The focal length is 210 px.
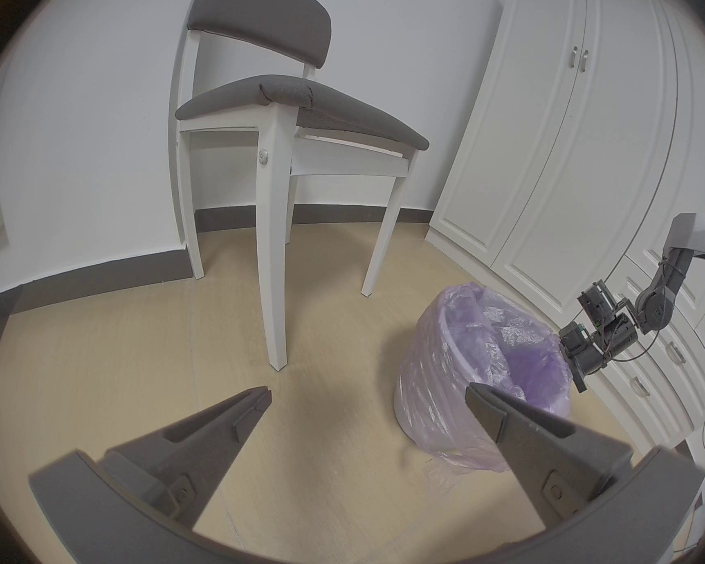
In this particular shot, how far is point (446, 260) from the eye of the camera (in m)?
0.974

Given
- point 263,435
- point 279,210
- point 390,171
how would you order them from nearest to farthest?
point 279,210 < point 263,435 < point 390,171

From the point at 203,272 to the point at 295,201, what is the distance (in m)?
0.484

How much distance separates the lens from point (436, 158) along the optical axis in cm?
104.9

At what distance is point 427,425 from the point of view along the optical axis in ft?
0.821

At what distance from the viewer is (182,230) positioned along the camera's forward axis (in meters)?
0.449

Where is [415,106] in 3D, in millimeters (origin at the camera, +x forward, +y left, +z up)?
(791, -285, 821)

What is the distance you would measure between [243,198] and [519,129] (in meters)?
1.102

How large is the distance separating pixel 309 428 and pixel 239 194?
0.778 meters

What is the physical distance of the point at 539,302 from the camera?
639 mm

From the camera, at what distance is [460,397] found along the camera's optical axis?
195 mm

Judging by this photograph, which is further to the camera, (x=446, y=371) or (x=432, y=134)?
(x=432, y=134)

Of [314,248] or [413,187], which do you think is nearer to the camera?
[314,248]

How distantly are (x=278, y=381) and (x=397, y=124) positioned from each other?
1.543 ft

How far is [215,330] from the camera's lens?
419mm

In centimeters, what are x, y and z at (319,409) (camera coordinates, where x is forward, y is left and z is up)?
(34.7, 6.1, -23.0)

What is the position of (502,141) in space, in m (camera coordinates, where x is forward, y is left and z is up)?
(0.641, -0.600, 0.575)

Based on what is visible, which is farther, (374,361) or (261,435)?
(374,361)

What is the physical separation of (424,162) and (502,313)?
3.341 feet

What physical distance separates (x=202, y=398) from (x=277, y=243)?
0.318m

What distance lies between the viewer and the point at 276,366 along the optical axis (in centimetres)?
37.6

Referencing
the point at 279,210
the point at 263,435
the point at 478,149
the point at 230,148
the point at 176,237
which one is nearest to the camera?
the point at 279,210

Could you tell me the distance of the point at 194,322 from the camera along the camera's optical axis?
417 mm
